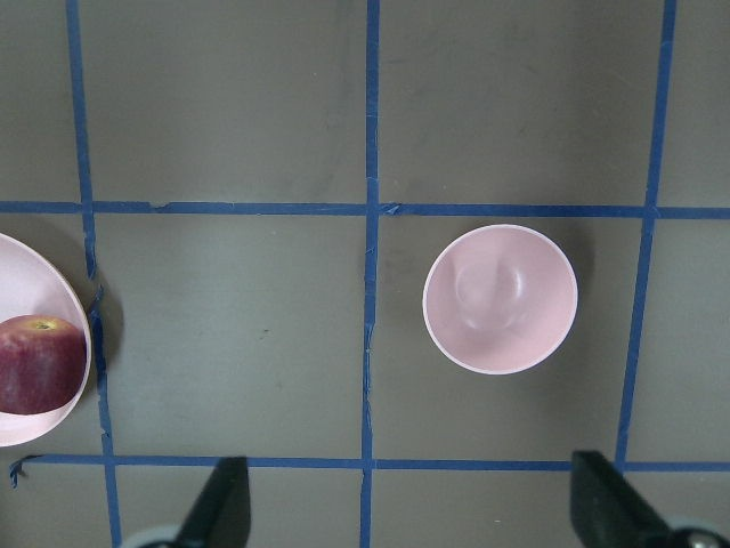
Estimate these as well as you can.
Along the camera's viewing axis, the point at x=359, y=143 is 43.4 centimeters out.
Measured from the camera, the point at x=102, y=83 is 42.7 centimeters away.
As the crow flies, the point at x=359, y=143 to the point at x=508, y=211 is 13.6 centimeters.
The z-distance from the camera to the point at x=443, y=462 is 48.7 centimeters.
